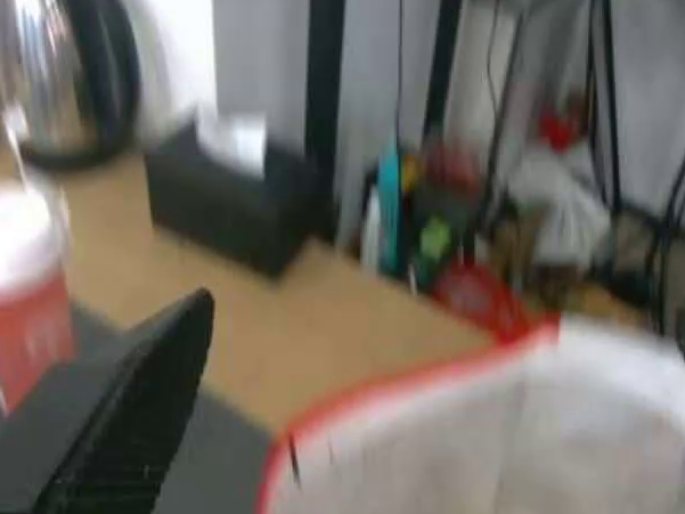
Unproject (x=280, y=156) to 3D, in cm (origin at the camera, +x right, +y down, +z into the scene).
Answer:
(-8.3, -10.3, 78.9)

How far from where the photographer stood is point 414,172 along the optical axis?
1230 millimetres

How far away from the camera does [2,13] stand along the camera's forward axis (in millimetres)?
790

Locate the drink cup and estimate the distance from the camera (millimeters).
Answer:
(8, 288), 440 millimeters

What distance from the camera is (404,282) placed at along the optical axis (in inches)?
47.57

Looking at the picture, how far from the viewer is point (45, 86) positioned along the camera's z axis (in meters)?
0.82

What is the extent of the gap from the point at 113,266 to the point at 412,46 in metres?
0.71

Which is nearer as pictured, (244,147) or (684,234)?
(244,147)

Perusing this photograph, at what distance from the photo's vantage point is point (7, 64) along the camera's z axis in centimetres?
81.4

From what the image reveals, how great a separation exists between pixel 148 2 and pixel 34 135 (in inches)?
8.52

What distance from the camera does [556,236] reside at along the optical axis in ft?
6.49

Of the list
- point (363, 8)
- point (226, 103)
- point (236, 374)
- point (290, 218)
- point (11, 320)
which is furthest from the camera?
point (363, 8)

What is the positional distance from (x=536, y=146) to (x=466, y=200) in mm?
1017

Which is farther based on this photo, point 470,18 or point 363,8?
point 470,18

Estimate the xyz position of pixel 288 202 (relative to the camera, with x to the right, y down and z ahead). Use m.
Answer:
(-0.067, -0.052, 0.735)

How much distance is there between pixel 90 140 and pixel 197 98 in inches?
6.59

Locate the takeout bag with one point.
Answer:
(487, 495)

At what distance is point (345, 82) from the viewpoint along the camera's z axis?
1009 mm

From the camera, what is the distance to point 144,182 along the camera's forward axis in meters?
0.89
